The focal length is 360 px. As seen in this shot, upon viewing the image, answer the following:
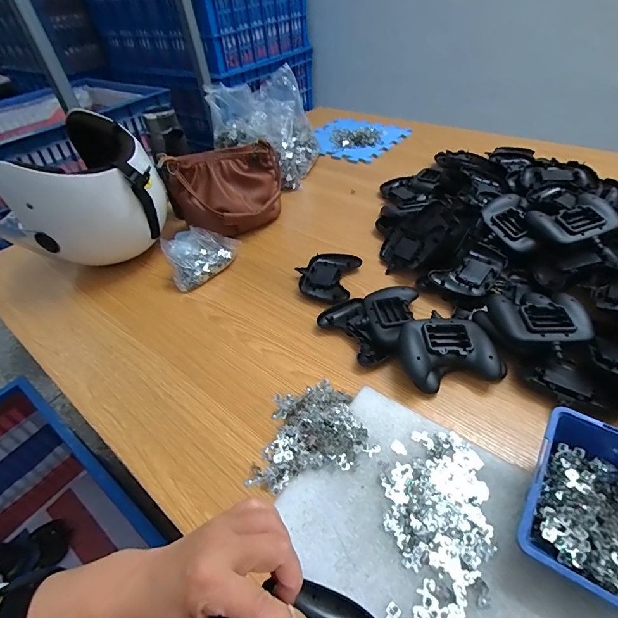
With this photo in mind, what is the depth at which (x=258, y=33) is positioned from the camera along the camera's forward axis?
4.573 ft

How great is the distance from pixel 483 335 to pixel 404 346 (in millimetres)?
103

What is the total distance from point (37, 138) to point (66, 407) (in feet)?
2.998

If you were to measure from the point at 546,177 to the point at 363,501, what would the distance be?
0.659 m

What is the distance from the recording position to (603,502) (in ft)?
1.050

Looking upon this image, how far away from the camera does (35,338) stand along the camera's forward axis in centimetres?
59.4

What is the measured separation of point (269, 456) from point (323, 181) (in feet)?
2.342

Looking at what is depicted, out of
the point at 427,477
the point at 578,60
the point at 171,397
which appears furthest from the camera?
the point at 578,60

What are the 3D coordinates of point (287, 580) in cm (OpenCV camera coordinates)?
(-1.4, 17.6, 23.6)

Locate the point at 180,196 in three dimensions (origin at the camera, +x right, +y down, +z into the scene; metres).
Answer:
(-0.251, -0.220, 0.715)

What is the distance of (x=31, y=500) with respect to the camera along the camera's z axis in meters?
1.038

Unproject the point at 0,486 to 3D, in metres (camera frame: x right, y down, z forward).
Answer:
(-0.804, 0.462, 0.950)

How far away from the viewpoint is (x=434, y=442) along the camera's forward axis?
0.408m

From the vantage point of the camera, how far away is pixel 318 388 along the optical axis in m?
0.471

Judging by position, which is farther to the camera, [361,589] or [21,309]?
[21,309]

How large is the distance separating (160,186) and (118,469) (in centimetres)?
97.7

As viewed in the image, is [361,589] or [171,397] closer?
[361,589]

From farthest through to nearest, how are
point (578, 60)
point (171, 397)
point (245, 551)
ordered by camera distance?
point (578, 60)
point (171, 397)
point (245, 551)

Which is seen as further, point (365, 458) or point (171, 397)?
point (171, 397)

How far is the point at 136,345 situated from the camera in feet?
1.870

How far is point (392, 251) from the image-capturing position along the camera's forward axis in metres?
0.657

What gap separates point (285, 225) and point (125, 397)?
0.494 metres

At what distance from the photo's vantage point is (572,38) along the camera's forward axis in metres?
1.476
